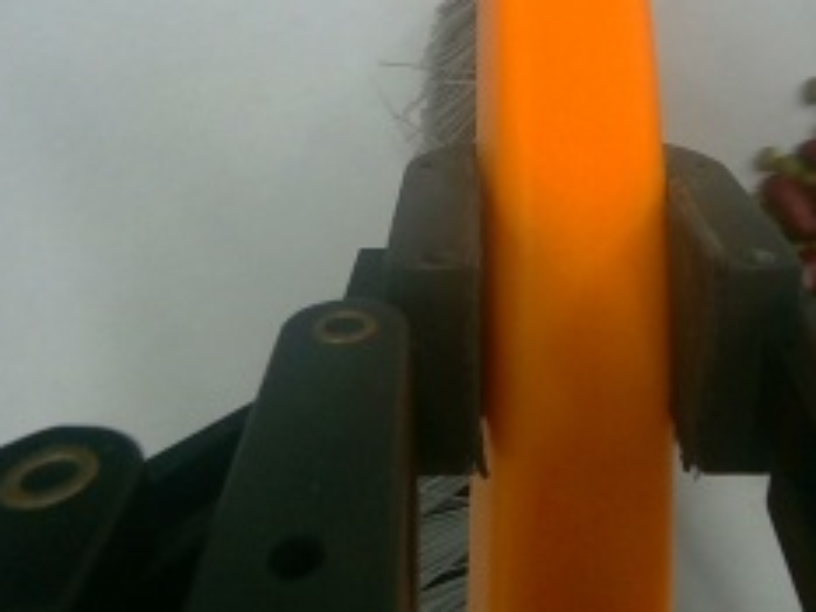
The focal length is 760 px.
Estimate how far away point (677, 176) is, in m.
0.094
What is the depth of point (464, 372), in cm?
7.6
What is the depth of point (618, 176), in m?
0.086
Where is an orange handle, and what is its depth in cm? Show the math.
Location: (569, 571)
Edges: (485, 216), (663, 216)
Span in pixels = 663 - 485 = 178 px
Real span ≈ 2.1 cm
Depth = focal length × real span / span in pixels = 760 × 2.1 / 178 = 9.0 cm
